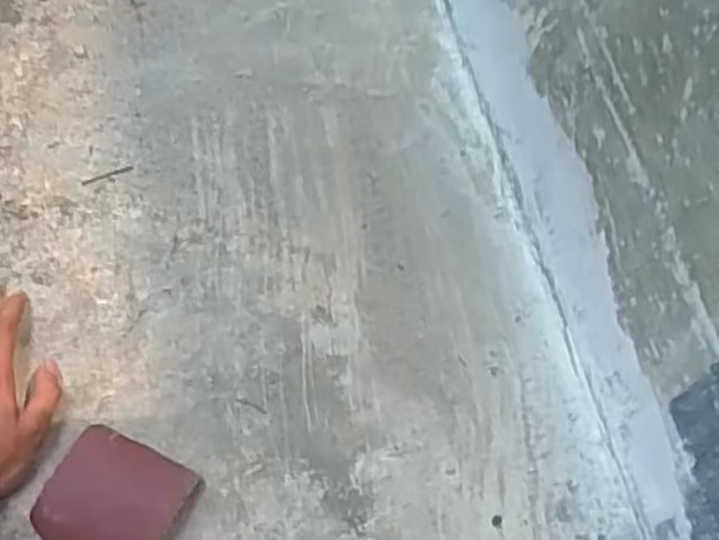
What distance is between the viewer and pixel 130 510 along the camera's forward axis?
592 mm

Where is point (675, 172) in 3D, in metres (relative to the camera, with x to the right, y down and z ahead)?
(0.186, -0.056, 0.551)

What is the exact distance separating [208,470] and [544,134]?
381 mm

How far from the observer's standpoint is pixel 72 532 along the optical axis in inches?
23.23

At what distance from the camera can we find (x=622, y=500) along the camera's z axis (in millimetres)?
666

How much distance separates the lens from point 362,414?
0.679 meters

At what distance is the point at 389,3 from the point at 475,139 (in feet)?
0.619

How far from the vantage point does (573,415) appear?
2.301 feet

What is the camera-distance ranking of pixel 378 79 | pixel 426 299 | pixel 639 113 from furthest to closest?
1. pixel 378 79
2. pixel 426 299
3. pixel 639 113

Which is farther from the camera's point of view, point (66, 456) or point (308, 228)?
point (308, 228)

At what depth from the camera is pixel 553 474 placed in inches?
26.44

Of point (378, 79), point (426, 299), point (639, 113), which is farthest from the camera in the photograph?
point (378, 79)

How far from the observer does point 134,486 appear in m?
0.603

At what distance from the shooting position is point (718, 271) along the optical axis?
1.716 feet

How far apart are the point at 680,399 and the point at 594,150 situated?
186 millimetres

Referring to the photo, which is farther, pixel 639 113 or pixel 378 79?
pixel 378 79

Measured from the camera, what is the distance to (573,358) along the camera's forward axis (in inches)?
28.58

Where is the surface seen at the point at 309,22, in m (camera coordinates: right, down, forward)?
(-0.055, -0.245, 0.883)

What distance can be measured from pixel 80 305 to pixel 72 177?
0.131m

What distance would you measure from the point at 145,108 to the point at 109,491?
14.69 inches

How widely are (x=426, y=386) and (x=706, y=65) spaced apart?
310 millimetres

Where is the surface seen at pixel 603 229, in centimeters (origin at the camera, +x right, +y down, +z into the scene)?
(17.2, -2.7, 65.1)
